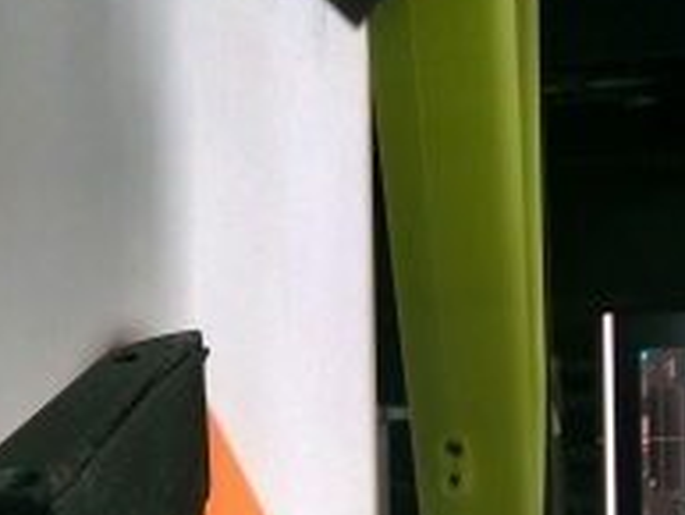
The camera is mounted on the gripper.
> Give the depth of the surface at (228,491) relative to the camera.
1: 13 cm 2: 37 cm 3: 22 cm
3: 22 cm
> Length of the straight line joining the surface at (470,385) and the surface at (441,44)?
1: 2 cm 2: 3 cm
2: 3 cm
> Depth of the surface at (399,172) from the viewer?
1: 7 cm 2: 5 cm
1: 7 cm
